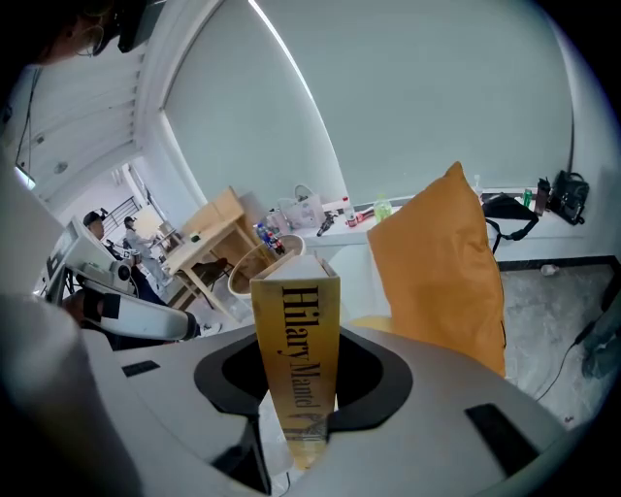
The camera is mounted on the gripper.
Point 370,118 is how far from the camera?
About 23.9 inches.

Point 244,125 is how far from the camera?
About 36.8 inches.

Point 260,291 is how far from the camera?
About 2.7 inches.

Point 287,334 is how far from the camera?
About 2.8 inches.

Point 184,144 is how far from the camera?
About 46.6 inches.

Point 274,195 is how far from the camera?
About 50.0 inches.

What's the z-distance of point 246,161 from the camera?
Estimated at 44.6 inches.

